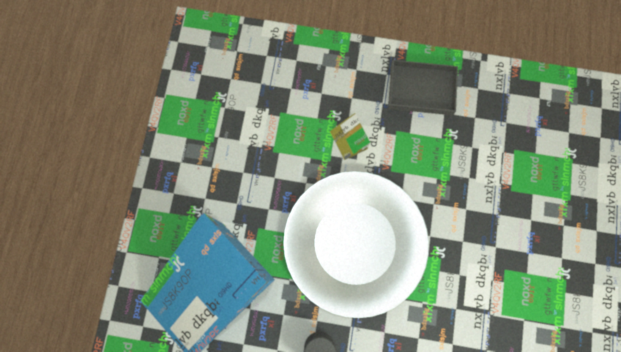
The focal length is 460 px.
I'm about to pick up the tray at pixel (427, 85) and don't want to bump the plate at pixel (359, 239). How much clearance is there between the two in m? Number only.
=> 0.11
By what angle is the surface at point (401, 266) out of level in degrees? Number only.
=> 21
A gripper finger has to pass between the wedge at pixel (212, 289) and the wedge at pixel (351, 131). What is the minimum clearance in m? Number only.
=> 0.19
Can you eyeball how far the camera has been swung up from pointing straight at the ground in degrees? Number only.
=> 12
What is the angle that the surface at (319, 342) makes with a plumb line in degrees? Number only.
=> 88
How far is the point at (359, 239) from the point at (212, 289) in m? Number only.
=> 0.21
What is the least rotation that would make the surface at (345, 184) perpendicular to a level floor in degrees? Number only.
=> 71
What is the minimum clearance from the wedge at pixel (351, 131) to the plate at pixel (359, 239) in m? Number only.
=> 0.03
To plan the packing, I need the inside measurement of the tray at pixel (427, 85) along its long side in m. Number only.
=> 0.09
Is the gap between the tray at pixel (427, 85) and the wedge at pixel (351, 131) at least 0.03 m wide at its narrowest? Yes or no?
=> yes
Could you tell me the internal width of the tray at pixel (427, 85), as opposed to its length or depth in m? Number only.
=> 0.07
